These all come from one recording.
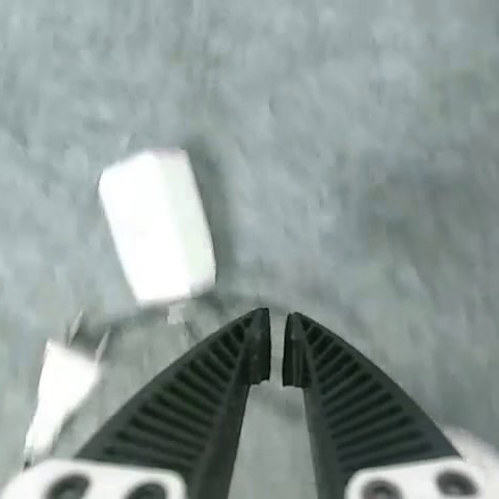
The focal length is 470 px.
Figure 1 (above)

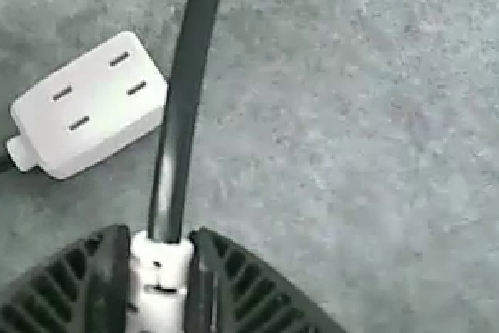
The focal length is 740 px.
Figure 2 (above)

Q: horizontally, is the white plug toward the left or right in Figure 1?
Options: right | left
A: left
